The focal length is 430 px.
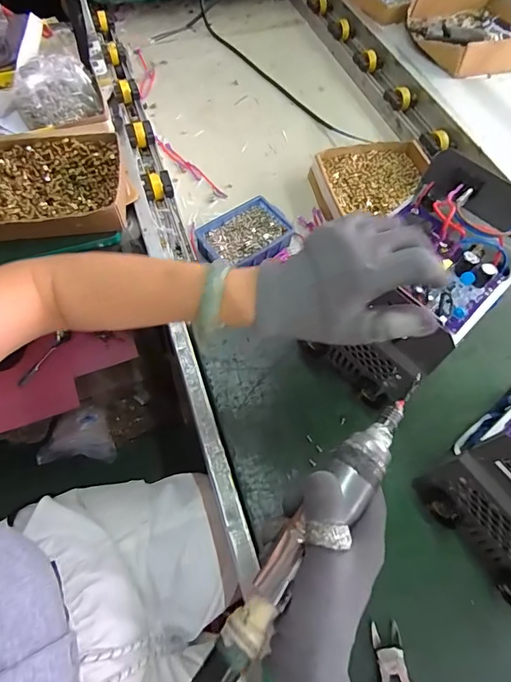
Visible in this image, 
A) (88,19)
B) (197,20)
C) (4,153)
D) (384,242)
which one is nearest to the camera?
(384,242)

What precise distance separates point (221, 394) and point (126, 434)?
0.793 m

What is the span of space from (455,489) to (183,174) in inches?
26.99

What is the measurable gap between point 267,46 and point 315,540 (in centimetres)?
114.0

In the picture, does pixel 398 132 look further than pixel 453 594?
Yes

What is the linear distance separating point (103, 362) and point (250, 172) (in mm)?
536

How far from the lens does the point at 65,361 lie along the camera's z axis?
97.4 cm

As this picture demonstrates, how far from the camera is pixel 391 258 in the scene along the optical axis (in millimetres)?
305

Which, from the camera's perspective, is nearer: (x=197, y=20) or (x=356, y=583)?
(x=356, y=583)

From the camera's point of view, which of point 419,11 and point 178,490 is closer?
point 178,490

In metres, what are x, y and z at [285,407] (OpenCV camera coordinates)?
(0.035, 0.078, 0.543)

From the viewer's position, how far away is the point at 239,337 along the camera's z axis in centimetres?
56.9

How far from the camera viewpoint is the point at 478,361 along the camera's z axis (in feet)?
1.922

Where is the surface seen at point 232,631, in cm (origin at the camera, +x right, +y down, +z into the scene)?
(-1.7, 19.5, 32.1)

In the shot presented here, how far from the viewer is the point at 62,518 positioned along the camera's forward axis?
53.1cm

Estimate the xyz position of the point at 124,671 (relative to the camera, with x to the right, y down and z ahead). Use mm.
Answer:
(-125, 307, 444)

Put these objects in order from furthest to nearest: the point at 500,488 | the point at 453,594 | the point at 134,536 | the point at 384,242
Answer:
the point at 134,536, the point at 453,594, the point at 500,488, the point at 384,242

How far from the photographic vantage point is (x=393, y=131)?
0.913 m

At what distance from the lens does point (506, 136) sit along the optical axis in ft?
2.648

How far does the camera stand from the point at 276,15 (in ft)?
3.544

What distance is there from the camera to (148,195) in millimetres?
729

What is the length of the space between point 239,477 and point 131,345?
60.0 cm

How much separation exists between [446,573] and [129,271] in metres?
0.432
